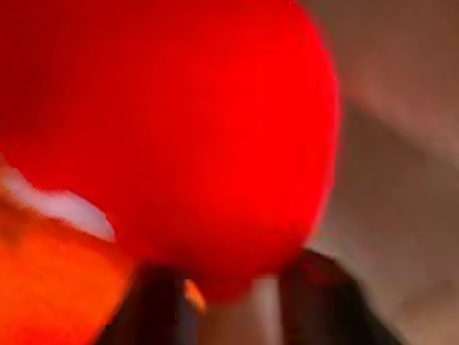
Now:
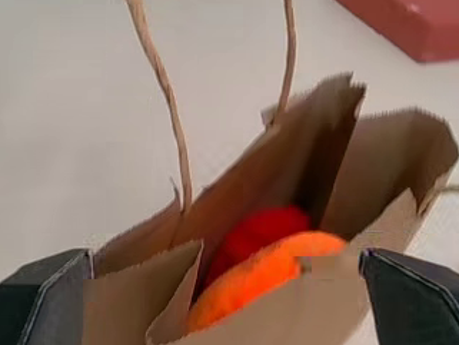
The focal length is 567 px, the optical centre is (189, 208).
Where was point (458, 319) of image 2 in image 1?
on the gripper
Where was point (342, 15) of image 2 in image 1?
out of view
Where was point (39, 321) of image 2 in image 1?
on the gripper
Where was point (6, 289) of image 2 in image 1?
on the gripper
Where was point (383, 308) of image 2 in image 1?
on the gripper
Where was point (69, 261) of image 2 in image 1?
on the gripper
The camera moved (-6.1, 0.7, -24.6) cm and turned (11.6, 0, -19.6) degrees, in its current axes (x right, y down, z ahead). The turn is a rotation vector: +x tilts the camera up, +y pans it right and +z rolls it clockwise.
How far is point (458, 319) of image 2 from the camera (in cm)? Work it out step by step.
Match in image 1: it moves with the camera, so can't triangulate
Estimated depth ~ 7.1 cm
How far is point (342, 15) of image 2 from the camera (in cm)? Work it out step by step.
Match in image 1: out of view, so can't triangulate
Estimated depth ~ 77.1 cm
